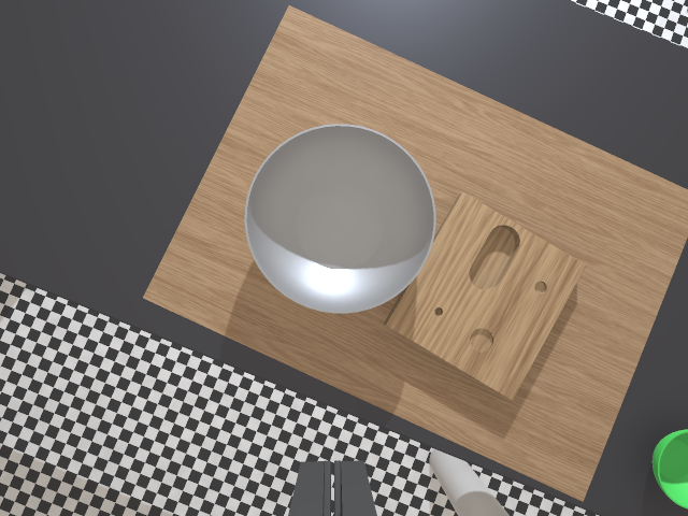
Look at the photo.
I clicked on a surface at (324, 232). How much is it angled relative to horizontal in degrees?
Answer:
0 deg
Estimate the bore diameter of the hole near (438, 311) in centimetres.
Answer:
0.9 cm
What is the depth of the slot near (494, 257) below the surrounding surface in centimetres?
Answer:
1.3 cm
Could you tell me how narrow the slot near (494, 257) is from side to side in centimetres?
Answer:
3.6 cm
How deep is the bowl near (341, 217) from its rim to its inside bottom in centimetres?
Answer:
6.1 cm
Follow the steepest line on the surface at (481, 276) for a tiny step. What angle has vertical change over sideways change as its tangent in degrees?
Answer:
0 deg
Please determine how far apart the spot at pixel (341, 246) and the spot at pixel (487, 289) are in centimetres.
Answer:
16.7 cm
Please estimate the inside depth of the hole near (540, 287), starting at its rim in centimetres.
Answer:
0.5 cm
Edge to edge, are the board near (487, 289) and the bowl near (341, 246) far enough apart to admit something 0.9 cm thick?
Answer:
yes
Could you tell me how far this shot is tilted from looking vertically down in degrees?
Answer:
5 deg
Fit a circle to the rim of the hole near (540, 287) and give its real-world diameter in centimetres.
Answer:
1.4 cm
